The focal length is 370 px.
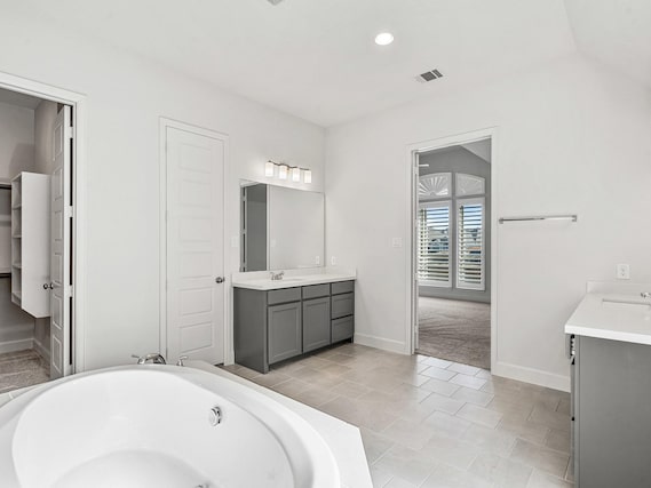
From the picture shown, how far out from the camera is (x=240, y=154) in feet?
12.6

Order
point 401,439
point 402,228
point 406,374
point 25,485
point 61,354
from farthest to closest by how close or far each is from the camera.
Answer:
point 402,228
point 406,374
point 61,354
point 401,439
point 25,485

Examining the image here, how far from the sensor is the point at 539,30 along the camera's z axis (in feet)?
8.58

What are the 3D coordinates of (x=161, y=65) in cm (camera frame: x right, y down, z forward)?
(-141, -154, 322)

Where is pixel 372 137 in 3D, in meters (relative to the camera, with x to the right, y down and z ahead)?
(0.56, -1.26, 4.34)

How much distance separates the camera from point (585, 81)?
2.89 m

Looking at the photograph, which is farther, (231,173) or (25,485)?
(231,173)

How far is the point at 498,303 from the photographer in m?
3.38

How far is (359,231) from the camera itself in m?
4.46

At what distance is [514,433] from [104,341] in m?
3.00

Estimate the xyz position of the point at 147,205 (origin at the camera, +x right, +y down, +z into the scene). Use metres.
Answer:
(-1.48, -0.32, 3.12)

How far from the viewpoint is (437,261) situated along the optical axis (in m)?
8.02

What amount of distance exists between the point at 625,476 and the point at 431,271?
21.8 ft

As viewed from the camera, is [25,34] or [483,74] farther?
[483,74]

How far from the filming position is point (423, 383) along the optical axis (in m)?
3.20

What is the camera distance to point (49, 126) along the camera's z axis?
3727mm

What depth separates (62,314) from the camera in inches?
111

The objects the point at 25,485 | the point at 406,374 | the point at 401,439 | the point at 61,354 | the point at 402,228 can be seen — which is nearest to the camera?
the point at 25,485

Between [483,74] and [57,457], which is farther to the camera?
[483,74]

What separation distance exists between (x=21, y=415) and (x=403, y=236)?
338cm

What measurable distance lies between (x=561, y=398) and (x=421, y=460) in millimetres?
1523

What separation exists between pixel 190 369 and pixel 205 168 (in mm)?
1980

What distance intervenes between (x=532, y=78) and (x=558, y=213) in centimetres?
122
